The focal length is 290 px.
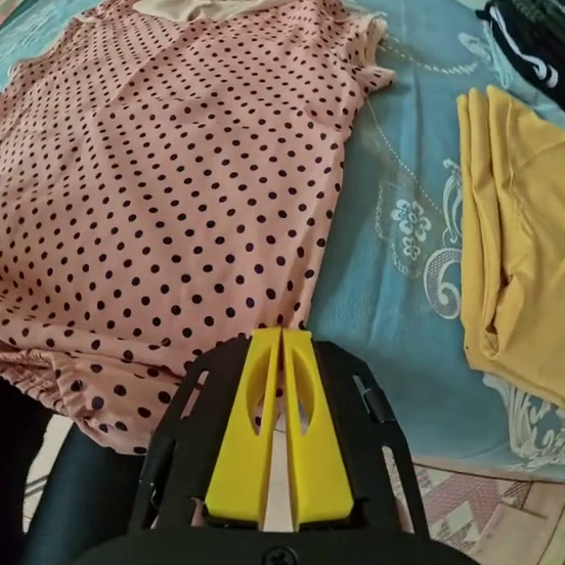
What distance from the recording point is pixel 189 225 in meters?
0.169

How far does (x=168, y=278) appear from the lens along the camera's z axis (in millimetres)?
156

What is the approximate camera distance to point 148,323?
14.6 cm

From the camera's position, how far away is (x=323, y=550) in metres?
0.038

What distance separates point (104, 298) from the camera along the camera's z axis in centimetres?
15.0

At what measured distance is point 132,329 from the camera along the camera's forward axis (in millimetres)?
144

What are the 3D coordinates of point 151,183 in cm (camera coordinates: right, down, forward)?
(-8.5, -6.8, 17.9)

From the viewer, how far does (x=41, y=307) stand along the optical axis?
147 mm

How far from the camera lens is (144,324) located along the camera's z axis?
14.6 centimetres

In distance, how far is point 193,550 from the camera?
0.037 metres

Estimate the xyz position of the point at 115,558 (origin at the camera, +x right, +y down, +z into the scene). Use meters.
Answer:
(-0.033, 0.050, 0.032)

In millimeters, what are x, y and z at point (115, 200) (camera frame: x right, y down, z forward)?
(-108, -58, 172)
